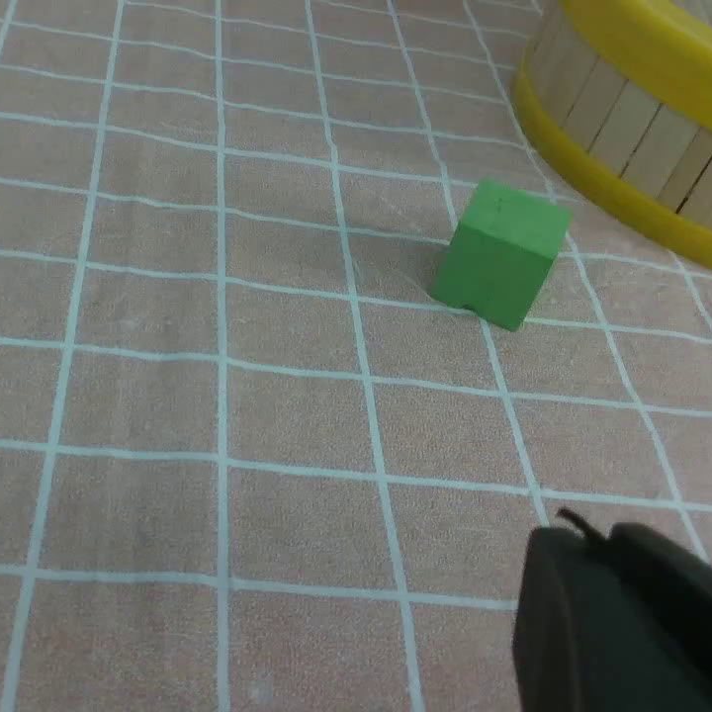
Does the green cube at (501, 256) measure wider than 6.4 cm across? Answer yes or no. No
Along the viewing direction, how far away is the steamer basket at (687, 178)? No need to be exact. 36 cm
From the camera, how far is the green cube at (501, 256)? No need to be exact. 31 cm
